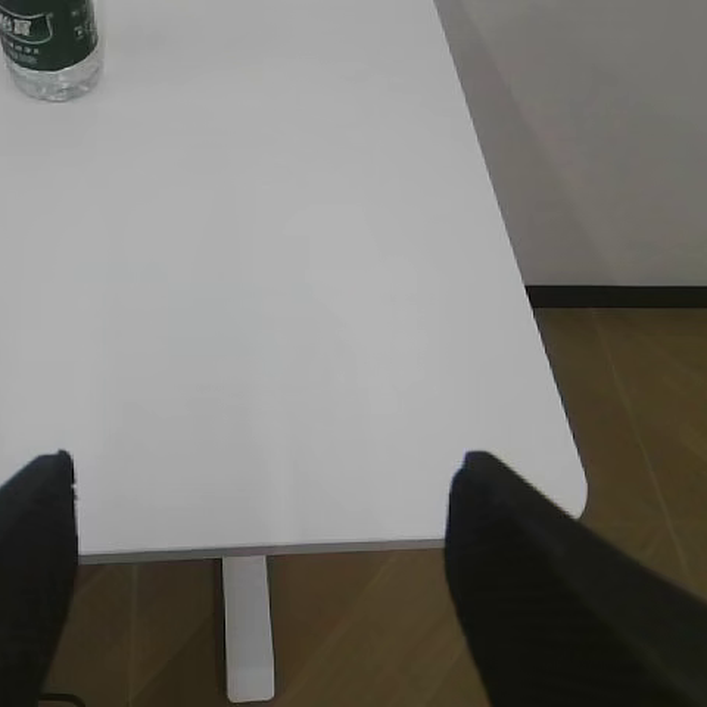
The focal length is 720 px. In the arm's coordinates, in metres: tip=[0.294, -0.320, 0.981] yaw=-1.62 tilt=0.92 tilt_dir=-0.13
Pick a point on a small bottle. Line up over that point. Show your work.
Small bottle: pixel (47, 36)
Going straight down, the gripper lands at: (174, 682)
Error right in the picture ≈ -0.095 m
Error up in the picture ≈ 0.304 m
Picture right, in the arm's axes = (cos(yaw), sin(yaw)) = (cos(-1.62), sin(-1.62)) = (-0.049, -0.999)
Picture up, in the arm's axes = (-sin(yaw), cos(yaw)) = (0.999, -0.049)
Move = error right × picture right + error up × picture up = -0.095 × (-0.049, -0.999) + 0.304 × (0.999, -0.049) = (0.308, 0.080) m
Goal = tip + move = (0.294, -0.320) + (0.308, 0.080) = (0.602, -0.240) m
Length of the move = √(0.308² + 0.080²) = 0.318 m
Already lined up (within 0.02 m)? 0.318 ≥ 0.02, so no
